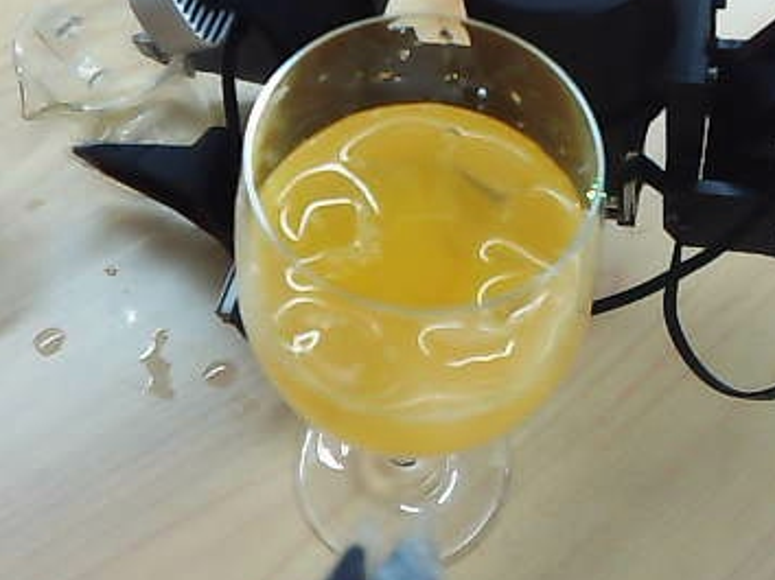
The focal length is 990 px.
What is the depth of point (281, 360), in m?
0.200
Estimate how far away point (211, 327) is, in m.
0.367
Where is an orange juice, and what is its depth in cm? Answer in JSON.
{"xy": [417, 274], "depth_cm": 20.6}
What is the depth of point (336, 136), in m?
0.218
